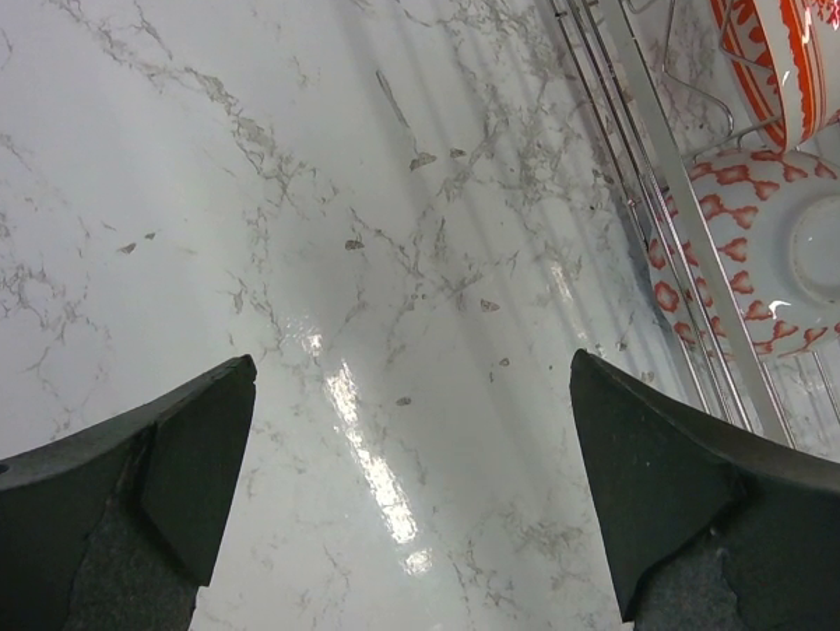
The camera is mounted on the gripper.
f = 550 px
Figure out the distance from the fingertips to the patterned bowl at pixel (780, 211). [millimetres] Tell me briefly. Answer: Looks like 200 mm.
